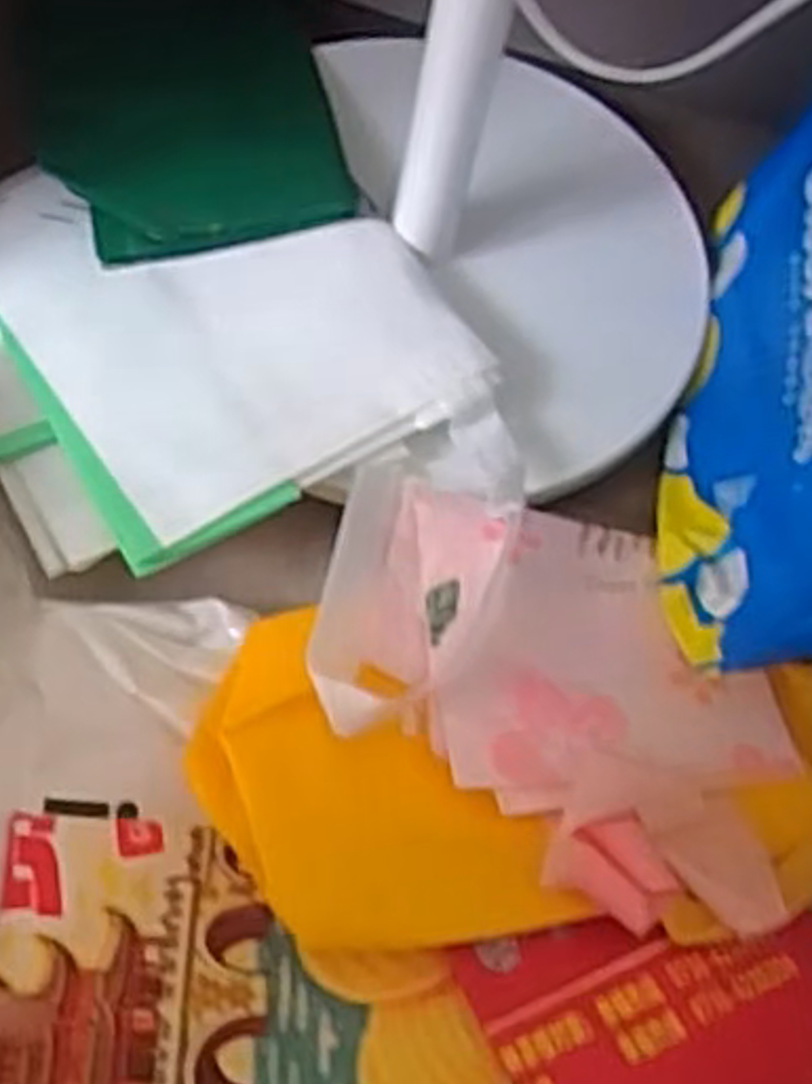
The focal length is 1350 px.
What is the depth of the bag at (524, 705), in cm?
64.2
